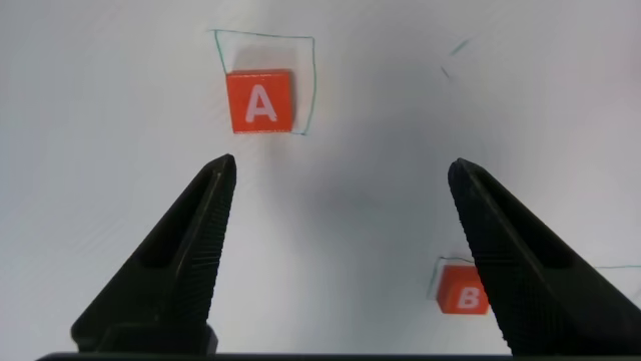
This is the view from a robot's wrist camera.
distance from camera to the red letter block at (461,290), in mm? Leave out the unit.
206
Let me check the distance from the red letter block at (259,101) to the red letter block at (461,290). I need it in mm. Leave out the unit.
169
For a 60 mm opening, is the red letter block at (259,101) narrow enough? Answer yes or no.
yes
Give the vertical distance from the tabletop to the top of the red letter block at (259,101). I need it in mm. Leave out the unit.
16
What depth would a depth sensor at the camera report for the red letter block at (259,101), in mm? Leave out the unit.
155
